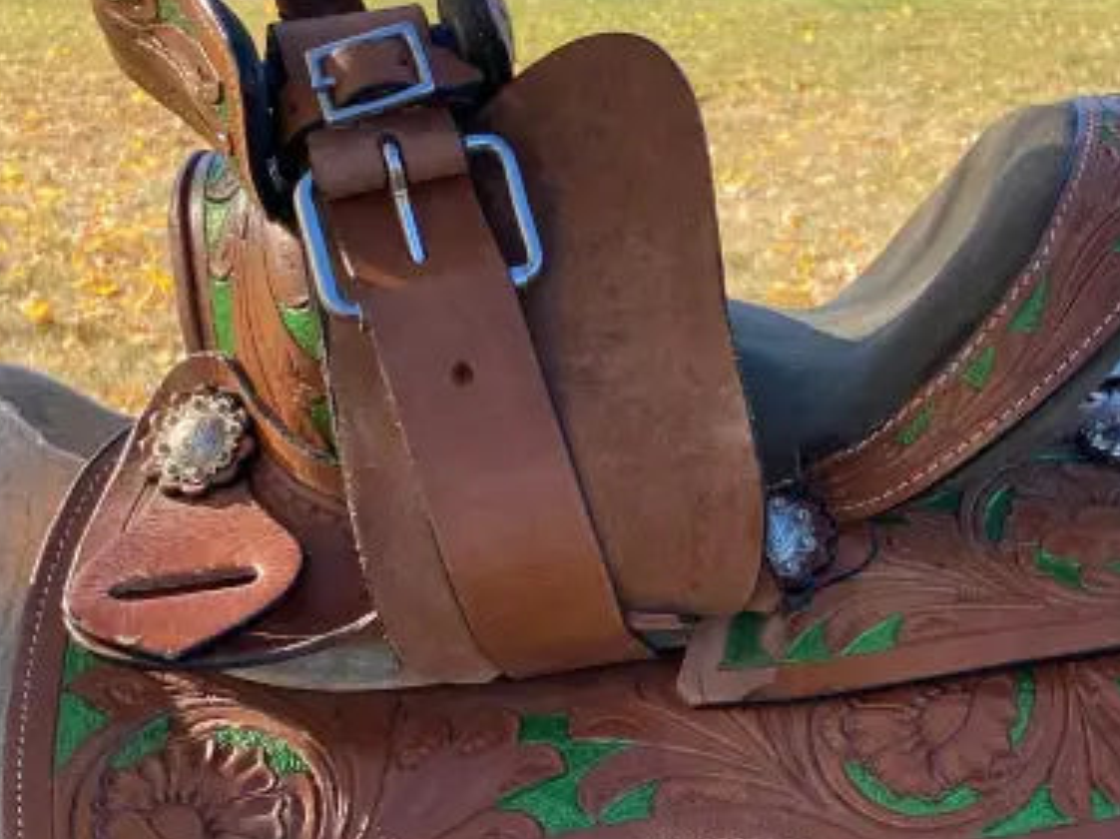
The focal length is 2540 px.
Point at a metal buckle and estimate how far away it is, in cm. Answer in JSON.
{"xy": [411, 220], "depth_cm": 82.4}
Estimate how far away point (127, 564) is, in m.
0.872
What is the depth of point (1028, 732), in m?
0.846
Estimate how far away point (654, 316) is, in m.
0.840
